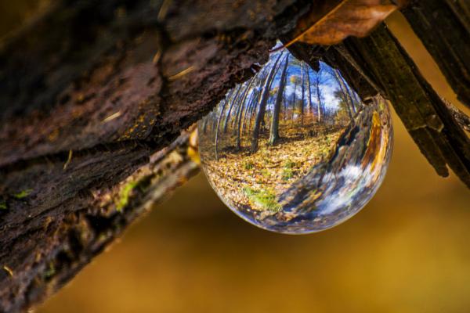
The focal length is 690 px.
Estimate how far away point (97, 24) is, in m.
0.188
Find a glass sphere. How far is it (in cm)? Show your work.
Location: (295, 147)
Edge pixels: (200, 149), (391, 145)
Apparent size = √((391 − 200)² + (149 − 145)²) = 191 px
True size ≈ 8.0 cm
Depth = focal length × true size ÷ apparent size = 690 × 8.0 ÷ 191 = 28.9 cm
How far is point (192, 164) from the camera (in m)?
0.381
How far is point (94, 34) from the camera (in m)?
0.189
